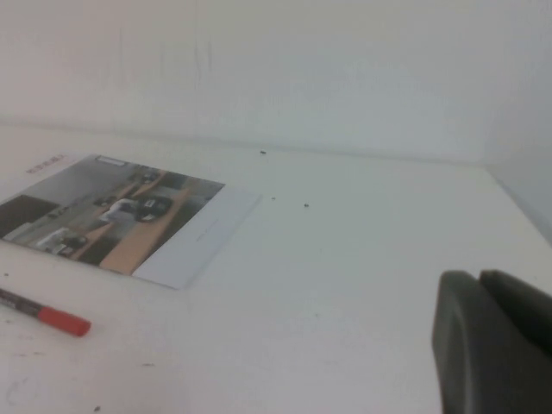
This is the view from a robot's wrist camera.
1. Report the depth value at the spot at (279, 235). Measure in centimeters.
56 centimeters
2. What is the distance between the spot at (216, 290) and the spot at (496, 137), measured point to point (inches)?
20 inches
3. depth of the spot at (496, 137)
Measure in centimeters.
75 centimeters
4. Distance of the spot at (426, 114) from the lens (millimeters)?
740 millimeters
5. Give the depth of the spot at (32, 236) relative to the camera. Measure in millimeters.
509 millimeters
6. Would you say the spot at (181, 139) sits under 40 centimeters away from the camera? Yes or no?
No
